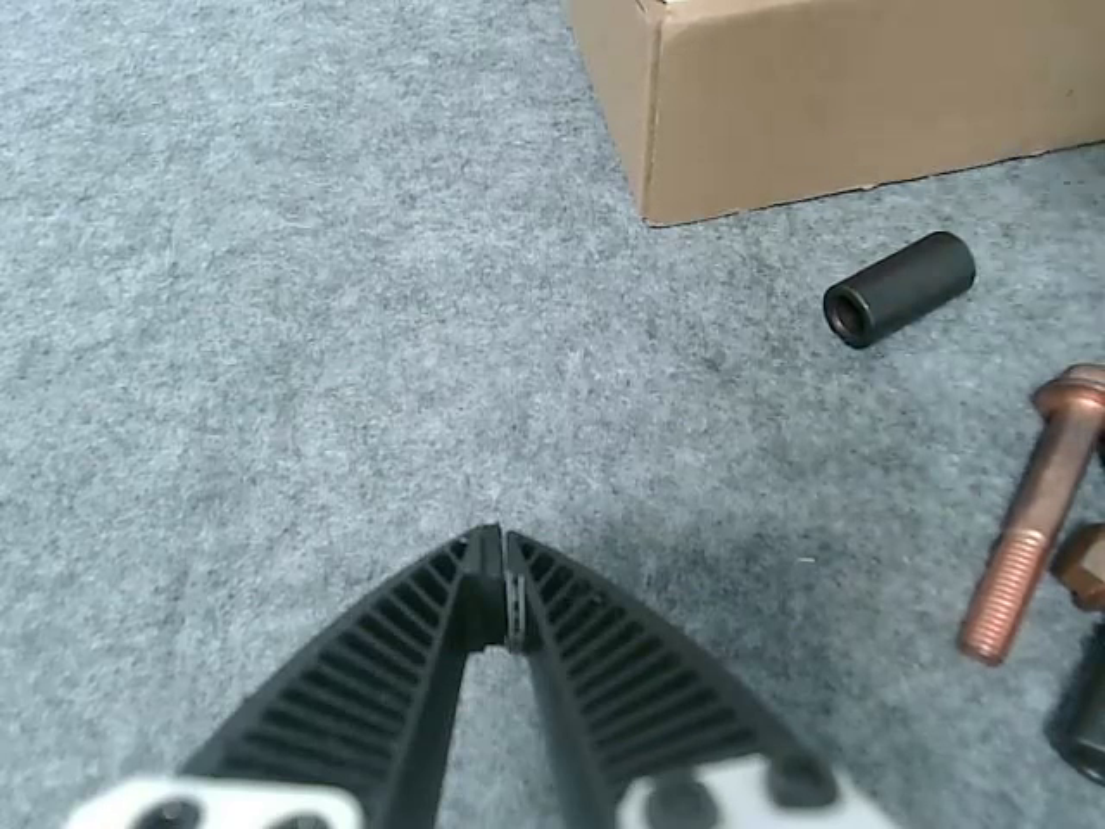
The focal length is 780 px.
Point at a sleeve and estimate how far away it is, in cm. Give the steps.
Position in the image: (898, 287)
Opposite edges: (883, 259), (916, 320)
Apparent size = sqrt((916 - 883)^2 + (320 - 259)^2) = 69 px
True size ≈ 1.7 cm
Distance = focal length * true size / apparent size = 780 * 1.7 / 69 = 19.2 cm
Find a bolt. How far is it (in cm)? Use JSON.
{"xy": [1035, 520], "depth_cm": 17.1}
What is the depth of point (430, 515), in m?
0.19
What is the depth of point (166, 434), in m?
0.20
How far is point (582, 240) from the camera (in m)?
0.23
